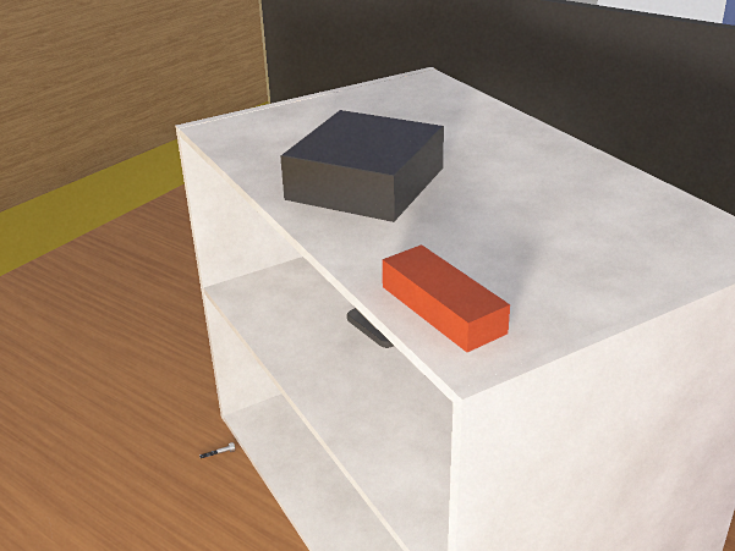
[request] Would you say the block at (445,297) sits under 880 mm away from the camera? Reply YES or NO.
[reply] YES
[request] Taking depth into account, what's the distance between the block at (445,297) and the box at (363,164) in millimeters?
[reply] 177 mm
[request] The box at (363,164) and the spot at (334,466): how much farther off is the second one in millimeters?
[reply] 313 mm
[request] Check the photo: how much farther is the spot at (269,394) than the spot at (323,211) in millimeters?
[reply] 393 mm
[request] depth check: the spot at (294,53) vs the spot at (354,541), which is farther
[reply] the spot at (294,53)
[request] Find which of the spot at (676,539) and the spot at (259,232) lies farther from the camera.
[reply] the spot at (259,232)
[request] Between the spot at (259,232) and the spot at (676,539), how far is it in millimeters?
[reply] 538 mm
